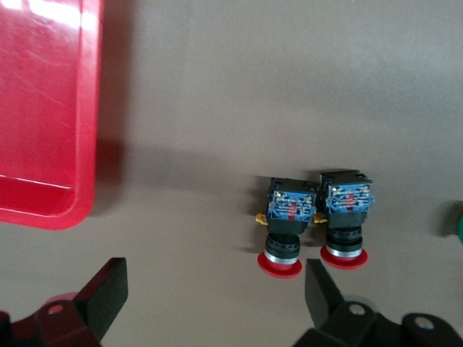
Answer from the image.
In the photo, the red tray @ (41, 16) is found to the left of the gripper.
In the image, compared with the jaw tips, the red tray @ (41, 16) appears higher.
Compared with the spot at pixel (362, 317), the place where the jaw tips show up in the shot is higher.
